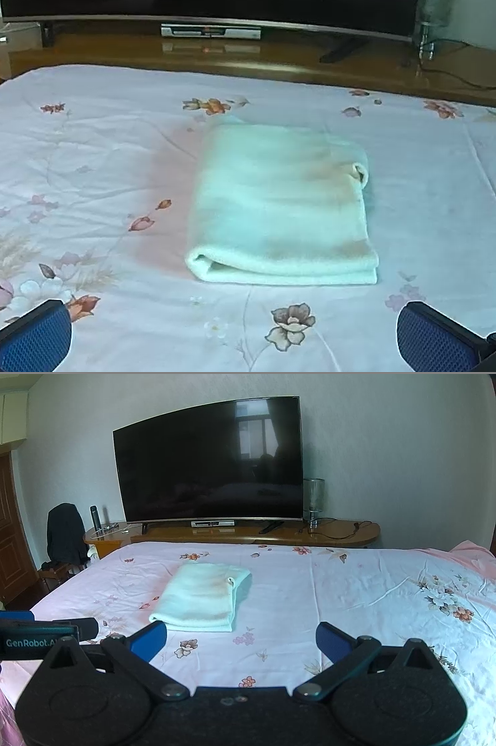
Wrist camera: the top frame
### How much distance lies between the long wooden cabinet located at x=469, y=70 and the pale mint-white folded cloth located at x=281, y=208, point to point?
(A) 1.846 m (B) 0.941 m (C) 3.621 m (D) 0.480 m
B

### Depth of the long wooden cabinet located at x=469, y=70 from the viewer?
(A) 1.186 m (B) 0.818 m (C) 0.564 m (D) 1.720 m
A

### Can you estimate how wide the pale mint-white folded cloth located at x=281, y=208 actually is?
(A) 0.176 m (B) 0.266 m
A

